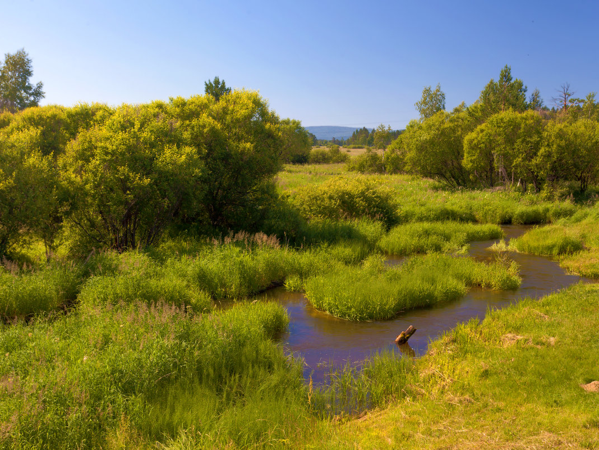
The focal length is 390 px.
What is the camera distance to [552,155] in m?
26.0

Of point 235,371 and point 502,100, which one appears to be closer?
point 235,371

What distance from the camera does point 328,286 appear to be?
11.1 meters

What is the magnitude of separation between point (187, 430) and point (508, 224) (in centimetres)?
2407

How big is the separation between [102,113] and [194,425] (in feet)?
42.5

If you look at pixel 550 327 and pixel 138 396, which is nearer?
pixel 138 396

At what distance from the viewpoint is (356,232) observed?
17549 millimetres

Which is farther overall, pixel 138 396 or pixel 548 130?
pixel 548 130

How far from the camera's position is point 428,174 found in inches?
1445

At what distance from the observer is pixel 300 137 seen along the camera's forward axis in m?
63.8

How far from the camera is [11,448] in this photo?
13.8 ft

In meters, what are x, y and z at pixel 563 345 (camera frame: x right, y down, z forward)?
(4.96, 2.25, 7.28)

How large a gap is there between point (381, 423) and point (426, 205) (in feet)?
68.0

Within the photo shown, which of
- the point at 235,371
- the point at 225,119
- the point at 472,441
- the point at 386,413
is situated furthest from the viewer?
the point at 225,119

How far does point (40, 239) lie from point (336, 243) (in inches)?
400

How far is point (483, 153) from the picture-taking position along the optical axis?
3066 centimetres

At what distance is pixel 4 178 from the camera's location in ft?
34.3

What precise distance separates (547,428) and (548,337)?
3347 millimetres

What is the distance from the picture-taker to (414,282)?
11285 mm

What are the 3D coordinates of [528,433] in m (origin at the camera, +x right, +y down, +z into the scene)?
(2.84, 2.59, 4.82)

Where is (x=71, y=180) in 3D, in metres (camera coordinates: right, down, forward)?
(-6.81, -1.34, 11.99)

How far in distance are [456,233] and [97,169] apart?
15.7m

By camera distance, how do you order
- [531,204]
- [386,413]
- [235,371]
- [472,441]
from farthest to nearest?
1. [531,204]
2. [235,371]
3. [386,413]
4. [472,441]
